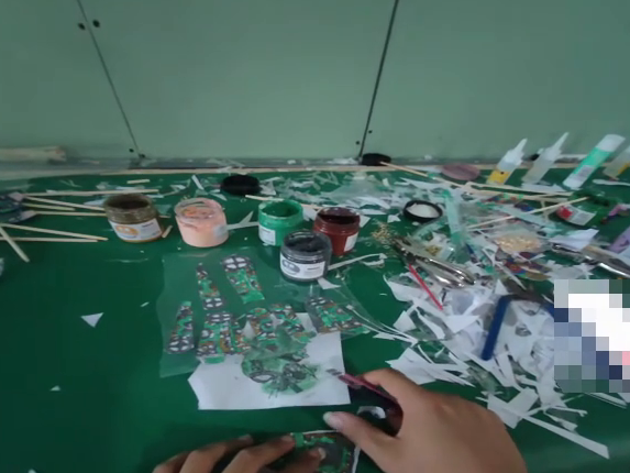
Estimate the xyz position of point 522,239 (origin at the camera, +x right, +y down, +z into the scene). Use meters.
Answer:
(0.278, 0.008, 0.494)

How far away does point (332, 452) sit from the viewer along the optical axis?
0.711ft

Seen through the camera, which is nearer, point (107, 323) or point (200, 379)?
point (200, 379)

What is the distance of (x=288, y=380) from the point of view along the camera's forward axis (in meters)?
0.267

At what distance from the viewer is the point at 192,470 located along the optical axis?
0.574ft

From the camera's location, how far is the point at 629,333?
0.407m

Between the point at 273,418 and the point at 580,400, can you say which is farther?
the point at 580,400

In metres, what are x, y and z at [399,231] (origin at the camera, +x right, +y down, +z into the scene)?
(0.113, -0.006, 0.499)

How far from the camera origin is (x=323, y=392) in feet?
0.839

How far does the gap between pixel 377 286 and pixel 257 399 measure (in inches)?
7.96

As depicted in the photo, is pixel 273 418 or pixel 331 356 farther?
pixel 331 356

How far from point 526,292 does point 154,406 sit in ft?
1.331

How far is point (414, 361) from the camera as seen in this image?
0.975ft

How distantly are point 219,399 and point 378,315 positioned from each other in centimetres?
18.3

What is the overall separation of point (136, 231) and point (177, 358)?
0.218 metres

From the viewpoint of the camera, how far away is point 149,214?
16.57 inches

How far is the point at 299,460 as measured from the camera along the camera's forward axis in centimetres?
20.0

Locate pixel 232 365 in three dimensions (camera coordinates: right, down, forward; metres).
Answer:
(-0.071, 0.145, 0.279)

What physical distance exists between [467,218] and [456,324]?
268 millimetres

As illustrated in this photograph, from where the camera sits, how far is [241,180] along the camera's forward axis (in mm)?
586

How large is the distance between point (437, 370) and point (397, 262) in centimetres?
18.4
